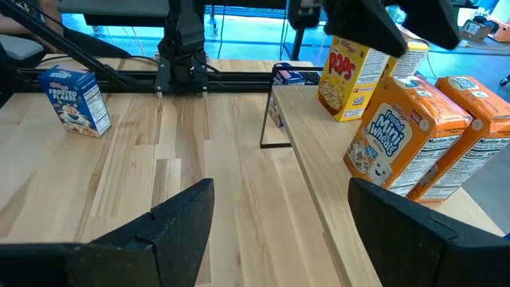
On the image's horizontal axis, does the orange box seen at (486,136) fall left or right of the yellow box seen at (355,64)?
Right.
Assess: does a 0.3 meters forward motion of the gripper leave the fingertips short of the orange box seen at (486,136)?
No.
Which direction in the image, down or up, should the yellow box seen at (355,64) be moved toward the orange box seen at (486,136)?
Down.
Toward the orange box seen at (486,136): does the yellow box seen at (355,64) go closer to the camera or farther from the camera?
Closer.
